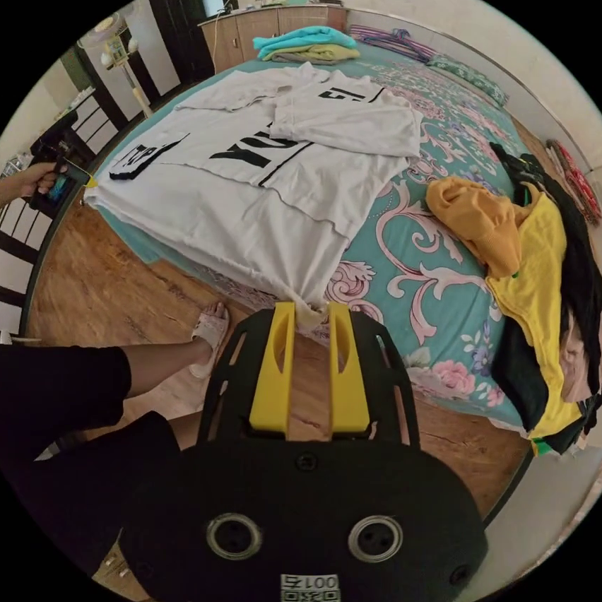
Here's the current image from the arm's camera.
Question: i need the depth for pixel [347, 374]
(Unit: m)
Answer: Around 0.073 m

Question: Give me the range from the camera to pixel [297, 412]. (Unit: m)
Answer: Around 0.644 m

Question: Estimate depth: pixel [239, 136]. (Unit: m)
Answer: Around 0.234 m

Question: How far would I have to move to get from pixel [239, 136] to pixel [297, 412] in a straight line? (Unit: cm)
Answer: Around 77.3 cm

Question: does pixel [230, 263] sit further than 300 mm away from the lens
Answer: No

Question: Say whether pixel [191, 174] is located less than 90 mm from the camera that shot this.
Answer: No

